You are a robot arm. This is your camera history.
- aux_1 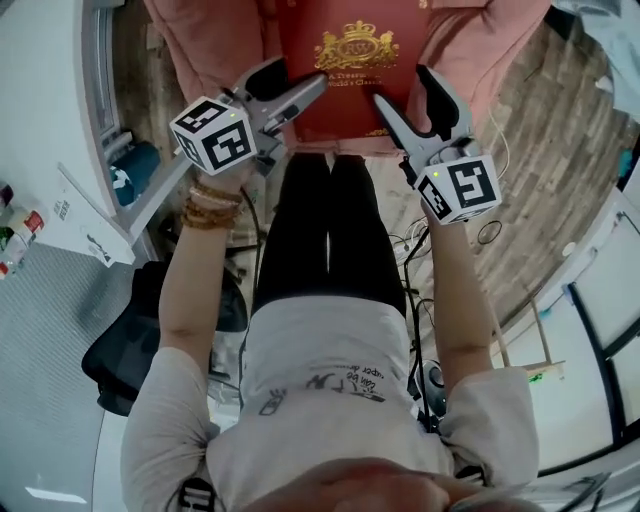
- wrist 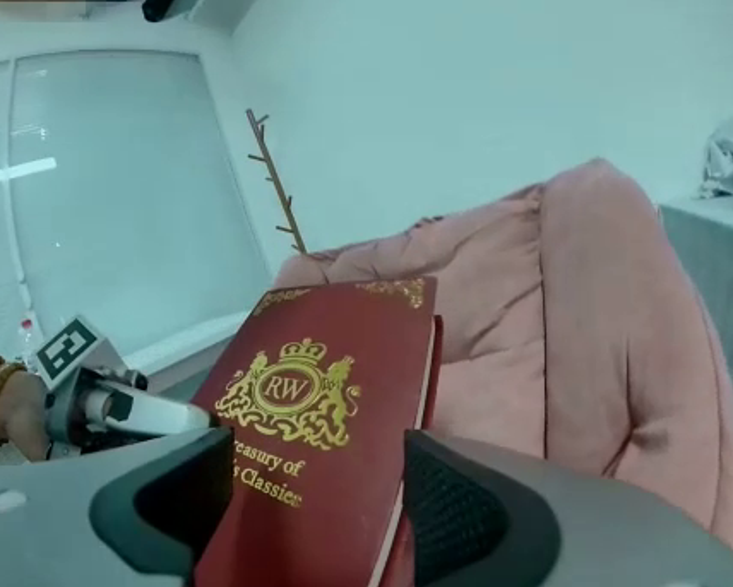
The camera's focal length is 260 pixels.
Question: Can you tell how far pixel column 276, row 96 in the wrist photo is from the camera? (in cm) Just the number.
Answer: 121

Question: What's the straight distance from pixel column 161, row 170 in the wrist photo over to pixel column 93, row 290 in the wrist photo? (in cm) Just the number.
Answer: 63

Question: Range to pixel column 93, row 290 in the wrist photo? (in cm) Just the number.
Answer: 67

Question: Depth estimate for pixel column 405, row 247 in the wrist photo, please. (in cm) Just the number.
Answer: 42

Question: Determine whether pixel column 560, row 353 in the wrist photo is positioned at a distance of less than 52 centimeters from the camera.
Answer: Yes.

